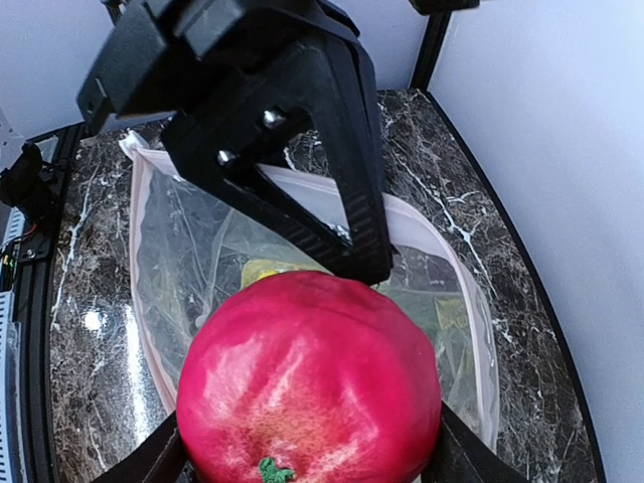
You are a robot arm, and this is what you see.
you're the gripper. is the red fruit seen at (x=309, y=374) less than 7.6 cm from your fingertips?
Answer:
Yes
